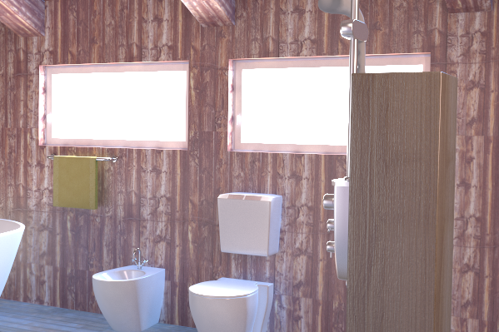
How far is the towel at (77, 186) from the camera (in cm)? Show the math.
Opposite edges: (75, 156), (75, 207)
Actual size ≈ 36.0 cm
Apparent size = 207 − 156 = 51 px
Focal length ≈ 740 px
Distance from the camera = focal length × actual size / apparent size = 740 × 36.0 / 51 = 522.4 cm
